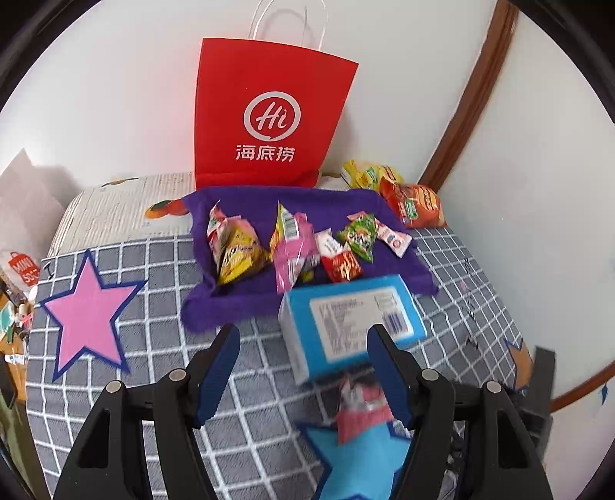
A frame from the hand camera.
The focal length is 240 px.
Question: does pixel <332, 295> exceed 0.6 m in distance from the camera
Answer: no

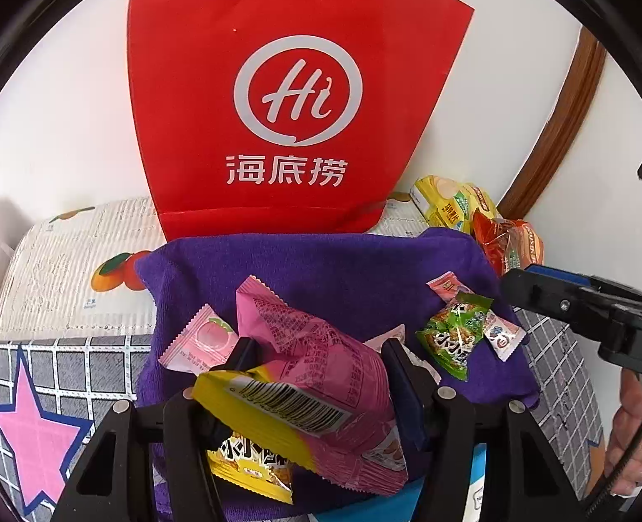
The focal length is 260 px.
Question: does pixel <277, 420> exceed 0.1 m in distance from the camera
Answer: no

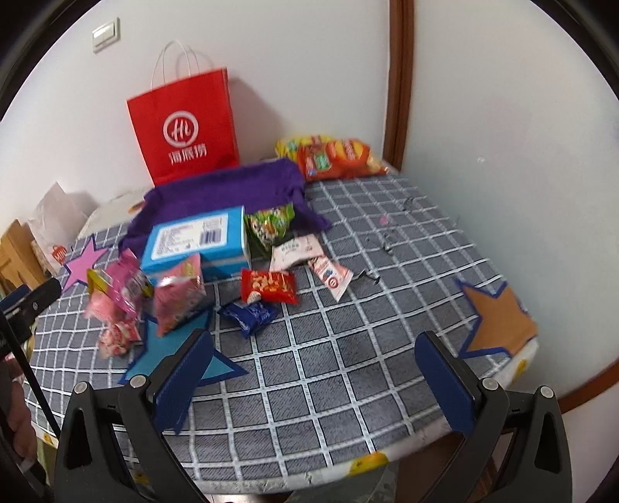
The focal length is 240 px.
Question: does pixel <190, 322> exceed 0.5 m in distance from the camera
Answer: no

